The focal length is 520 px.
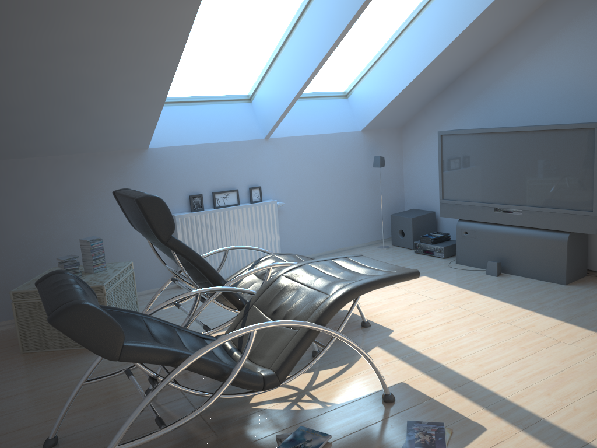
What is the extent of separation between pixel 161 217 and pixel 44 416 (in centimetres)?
138

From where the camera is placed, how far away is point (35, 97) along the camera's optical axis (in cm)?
393

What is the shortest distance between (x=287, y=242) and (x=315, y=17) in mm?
2616

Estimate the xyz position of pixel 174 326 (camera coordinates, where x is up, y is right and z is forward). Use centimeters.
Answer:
(-59, -71, 296)

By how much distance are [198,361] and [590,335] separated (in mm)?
2812

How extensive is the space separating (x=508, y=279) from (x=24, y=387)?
4.21m

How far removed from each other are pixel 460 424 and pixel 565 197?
9.19ft

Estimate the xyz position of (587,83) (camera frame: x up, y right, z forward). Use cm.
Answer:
(129, 265, 473)

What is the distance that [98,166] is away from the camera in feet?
16.5

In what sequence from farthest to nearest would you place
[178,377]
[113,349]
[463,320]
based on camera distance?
[463,320]
[178,377]
[113,349]

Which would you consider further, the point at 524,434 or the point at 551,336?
the point at 551,336

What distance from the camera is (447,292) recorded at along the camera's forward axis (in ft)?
15.6

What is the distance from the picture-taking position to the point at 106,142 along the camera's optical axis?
488cm

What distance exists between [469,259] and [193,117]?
335cm

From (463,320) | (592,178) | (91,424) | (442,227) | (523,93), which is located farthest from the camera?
(442,227)

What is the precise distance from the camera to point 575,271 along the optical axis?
15.7ft

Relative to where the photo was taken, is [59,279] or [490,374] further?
[490,374]

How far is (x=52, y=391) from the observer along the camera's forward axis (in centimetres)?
342

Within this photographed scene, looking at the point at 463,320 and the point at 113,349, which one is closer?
the point at 113,349

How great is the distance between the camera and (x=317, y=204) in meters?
6.39

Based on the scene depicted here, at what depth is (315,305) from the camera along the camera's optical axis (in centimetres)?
281

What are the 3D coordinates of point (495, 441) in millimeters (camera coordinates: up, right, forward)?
(-1068, 968, 2537)

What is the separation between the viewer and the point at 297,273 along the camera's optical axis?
3253mm
